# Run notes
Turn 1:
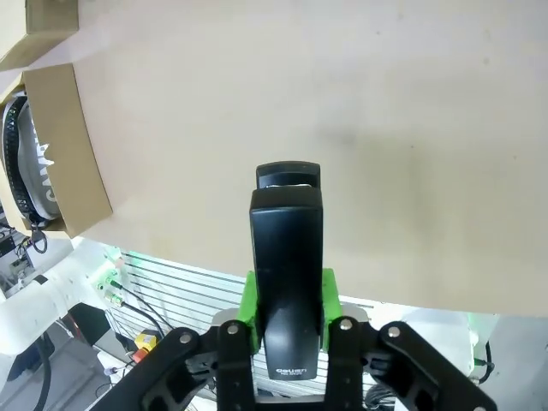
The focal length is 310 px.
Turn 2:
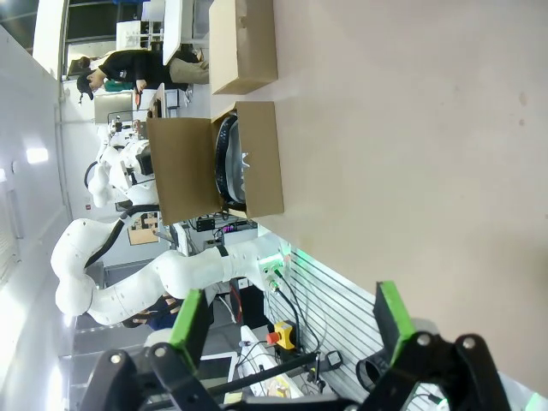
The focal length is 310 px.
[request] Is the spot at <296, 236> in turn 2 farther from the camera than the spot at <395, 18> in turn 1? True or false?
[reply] True.
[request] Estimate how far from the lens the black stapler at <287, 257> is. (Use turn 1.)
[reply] 0.120 meters.
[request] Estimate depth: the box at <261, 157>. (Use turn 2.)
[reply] 0.629 meters.
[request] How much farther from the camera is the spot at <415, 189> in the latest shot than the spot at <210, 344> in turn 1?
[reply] 0.249 meters.
